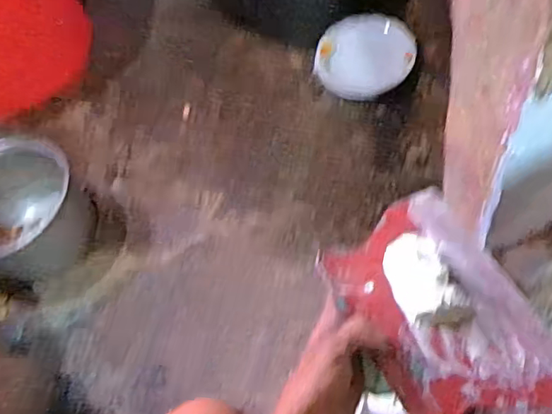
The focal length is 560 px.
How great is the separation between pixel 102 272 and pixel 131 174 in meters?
0.22

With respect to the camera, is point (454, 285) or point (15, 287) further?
point (15, 287)

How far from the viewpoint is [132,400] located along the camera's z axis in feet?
3.16

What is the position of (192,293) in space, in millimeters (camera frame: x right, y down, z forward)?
(-148, 160, 1071)

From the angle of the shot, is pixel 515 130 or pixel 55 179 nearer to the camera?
pixel 515 130

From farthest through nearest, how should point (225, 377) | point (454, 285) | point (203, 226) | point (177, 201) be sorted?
point (177, 201) > point (203, 226) > point (225, 377) > point (454, 285)

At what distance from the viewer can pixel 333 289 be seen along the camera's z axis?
46.0cm

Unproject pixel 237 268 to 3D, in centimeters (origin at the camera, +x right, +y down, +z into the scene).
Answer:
(-6.9, 11.7, 108.5)

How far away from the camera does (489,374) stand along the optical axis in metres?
0.41

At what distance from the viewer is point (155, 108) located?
1.35 metres

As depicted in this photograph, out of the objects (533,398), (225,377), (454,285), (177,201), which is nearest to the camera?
(533,398)

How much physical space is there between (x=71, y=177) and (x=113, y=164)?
0.10m

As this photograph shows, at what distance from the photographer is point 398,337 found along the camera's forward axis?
1.421ft

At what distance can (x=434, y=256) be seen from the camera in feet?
1.48

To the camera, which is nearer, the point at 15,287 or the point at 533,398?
the point at 533,398

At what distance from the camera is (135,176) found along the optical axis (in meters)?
1.22

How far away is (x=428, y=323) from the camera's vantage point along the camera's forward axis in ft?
1.42

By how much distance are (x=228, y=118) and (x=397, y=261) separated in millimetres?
869

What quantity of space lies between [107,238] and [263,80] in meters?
0.48

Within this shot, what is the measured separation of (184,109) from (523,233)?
34.54 inches

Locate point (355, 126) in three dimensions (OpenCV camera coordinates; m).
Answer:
(0.178, -0.179, 1.242)

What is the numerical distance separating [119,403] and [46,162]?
1.448 ft

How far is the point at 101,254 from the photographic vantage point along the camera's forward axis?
111.7cm
